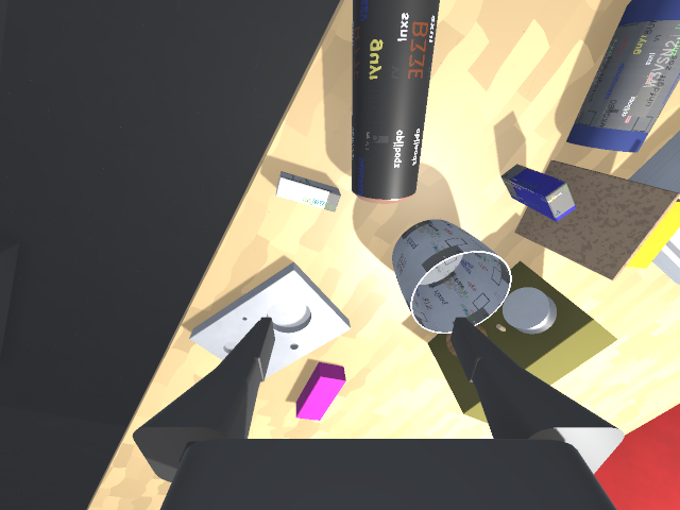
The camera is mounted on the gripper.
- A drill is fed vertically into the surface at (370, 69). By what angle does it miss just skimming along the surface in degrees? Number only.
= 44
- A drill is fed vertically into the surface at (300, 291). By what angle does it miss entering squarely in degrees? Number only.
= 0
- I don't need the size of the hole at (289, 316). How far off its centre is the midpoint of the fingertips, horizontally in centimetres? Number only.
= 12.7
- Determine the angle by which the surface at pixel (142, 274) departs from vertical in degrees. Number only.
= 90
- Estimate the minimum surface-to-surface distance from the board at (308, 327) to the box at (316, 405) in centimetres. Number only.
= 3.6
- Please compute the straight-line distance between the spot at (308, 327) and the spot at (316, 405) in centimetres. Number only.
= 13.6
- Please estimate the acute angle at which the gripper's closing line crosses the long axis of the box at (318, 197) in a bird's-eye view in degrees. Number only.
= 19
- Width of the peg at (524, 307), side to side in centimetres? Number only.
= 4.5
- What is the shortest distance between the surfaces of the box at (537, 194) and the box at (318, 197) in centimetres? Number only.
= 15.7
